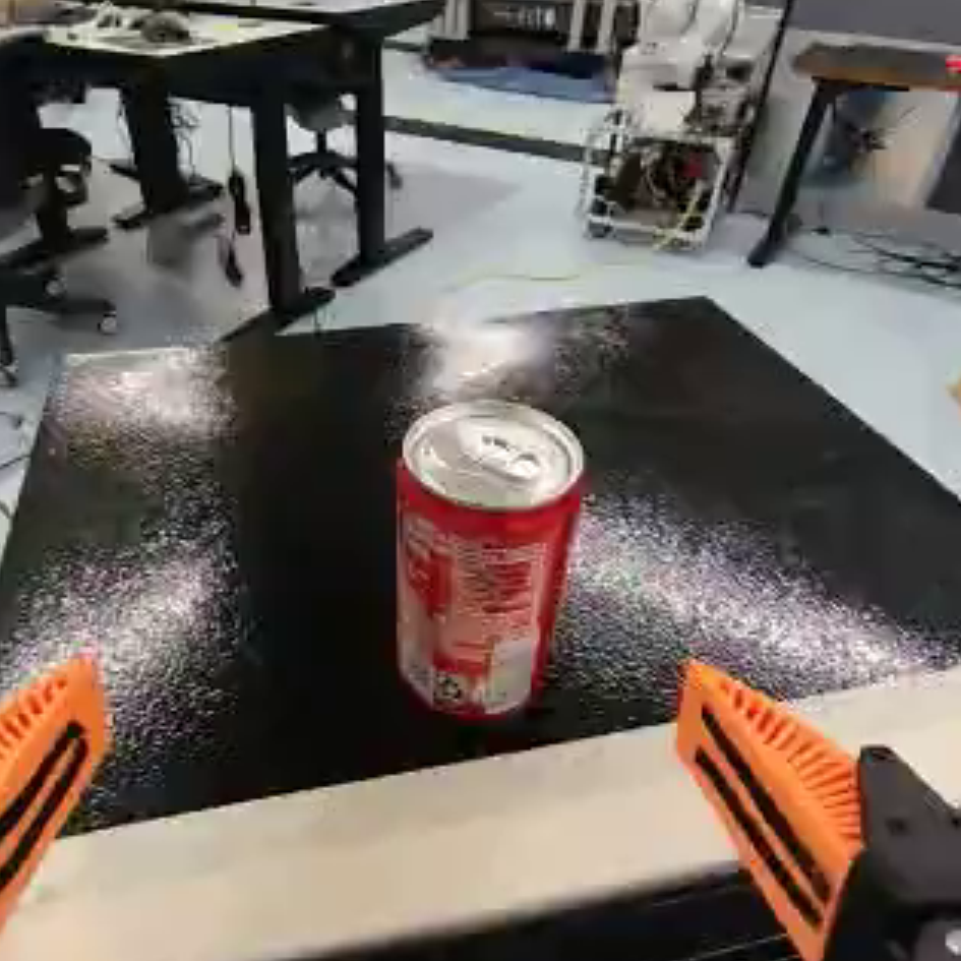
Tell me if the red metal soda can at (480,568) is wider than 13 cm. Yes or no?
no
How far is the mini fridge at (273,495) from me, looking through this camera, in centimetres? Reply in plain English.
The mini fridge at (273,495) is at a depth of 37.7 cm.
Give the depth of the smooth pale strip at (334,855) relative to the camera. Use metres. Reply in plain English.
The smooth pale strip at (334,855) lies at roughly 0.233 m from the camera.
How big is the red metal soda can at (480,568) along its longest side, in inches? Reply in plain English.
Tip to tip, the red metal soda can at (480,568) measures about 4.4 in.
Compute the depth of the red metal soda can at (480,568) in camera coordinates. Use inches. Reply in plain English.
Seen from the camera, the red metal soda can at (480,568) lies at a depth of 8.6 in.
